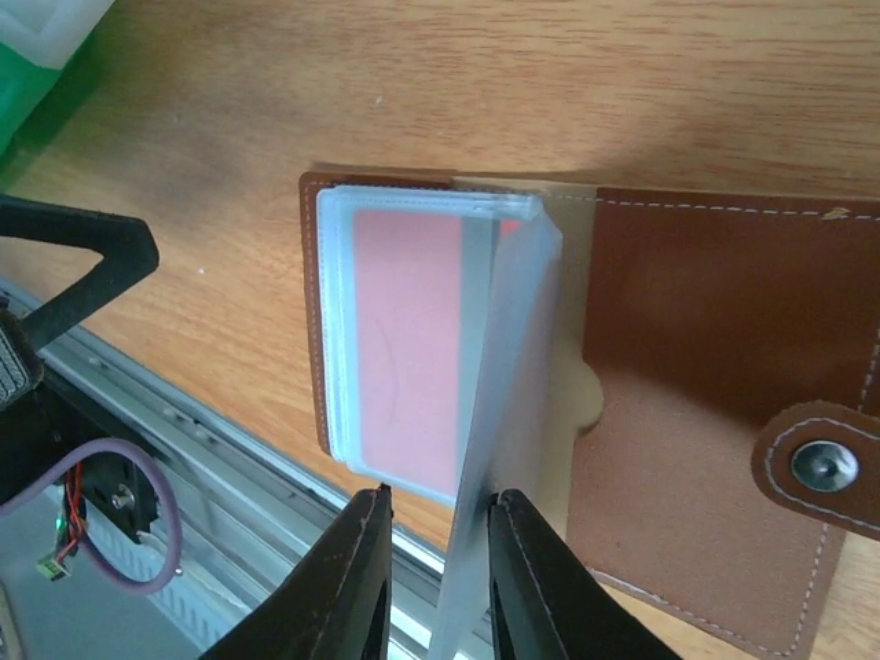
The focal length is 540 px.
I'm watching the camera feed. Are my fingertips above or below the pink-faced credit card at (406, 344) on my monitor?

below

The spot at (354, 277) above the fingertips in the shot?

yes

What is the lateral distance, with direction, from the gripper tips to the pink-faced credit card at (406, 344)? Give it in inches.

left by 0.4 inches

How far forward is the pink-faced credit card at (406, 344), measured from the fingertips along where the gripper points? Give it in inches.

2.8 inches

